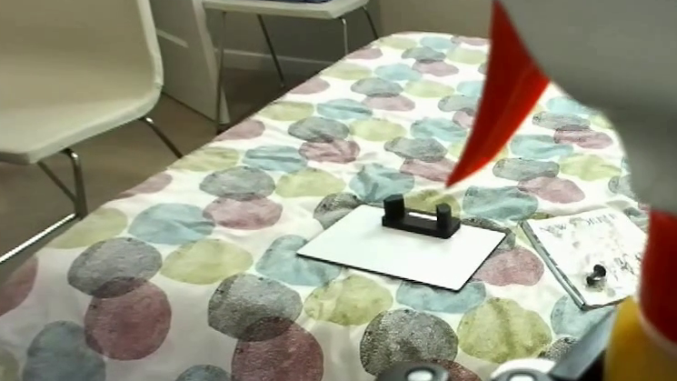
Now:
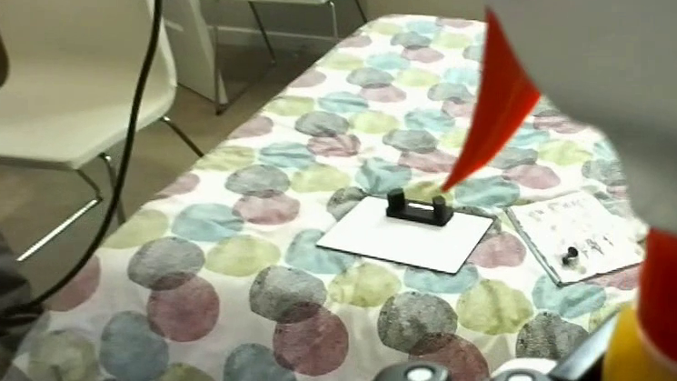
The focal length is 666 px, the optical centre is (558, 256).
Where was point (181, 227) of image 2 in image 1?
[140, 228]
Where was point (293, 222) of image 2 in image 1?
[272, 227]
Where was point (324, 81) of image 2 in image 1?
[327, 89]
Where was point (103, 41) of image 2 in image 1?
[85, 32]
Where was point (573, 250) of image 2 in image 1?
[600, 269]
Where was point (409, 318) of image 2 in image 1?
[399, 340]
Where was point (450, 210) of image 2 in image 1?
[456, 221]
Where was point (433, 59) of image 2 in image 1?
[447, 73]
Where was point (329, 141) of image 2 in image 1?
[325, 146]
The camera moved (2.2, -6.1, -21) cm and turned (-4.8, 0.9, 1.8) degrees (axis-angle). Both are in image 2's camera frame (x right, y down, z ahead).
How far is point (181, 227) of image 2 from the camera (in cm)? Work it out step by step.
In image 1: (140, 228)
Lens distortion: small
Without the rotation = (140, 228) rotated by (4.8, -0.9, -1.8) degrees = (121, 185)
Parallax in x = 121 - 181 = -60 px
Pixels from centre = 121 - 558 = -437 px
Depth = (focal length * move right - pixels from centre * move ahead) / parallax = (666 * 2.2 - (-437) * (-21)) / (-60) = (1465.2 - 9177) / (-60) = -7711.8 / (-60) = 128.5 cm
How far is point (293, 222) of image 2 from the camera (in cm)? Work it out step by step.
In image 1: (272, 227)
Lens distortion: small
Without the rotation = (272, 227) rotated by (4.8, -0.9, -1.8) degrees = (256, 180)
Parallax in y = 180 - 222 = -42 px
Pixels from centre = 180 - 256 = -76 px
Depth = (focal length * move down - pixels from centre * move ahead) / parallax = (666 * (-6.1) - (-76) * (-21)) / (-42) = (-4062.6 - 1596) / (-42) = -5658.6 / (-42) = 134.7 cm
